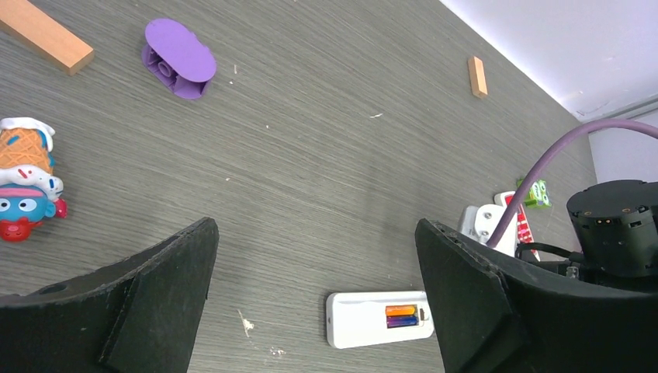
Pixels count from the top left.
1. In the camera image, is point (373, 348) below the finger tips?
yes
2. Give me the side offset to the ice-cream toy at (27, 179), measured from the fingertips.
179mm to the left
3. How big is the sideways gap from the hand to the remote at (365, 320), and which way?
38mm to the right
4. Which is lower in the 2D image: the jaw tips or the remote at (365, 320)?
the remote at (365, 320)
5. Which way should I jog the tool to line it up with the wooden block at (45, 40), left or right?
left
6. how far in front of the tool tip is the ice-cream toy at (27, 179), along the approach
51mm
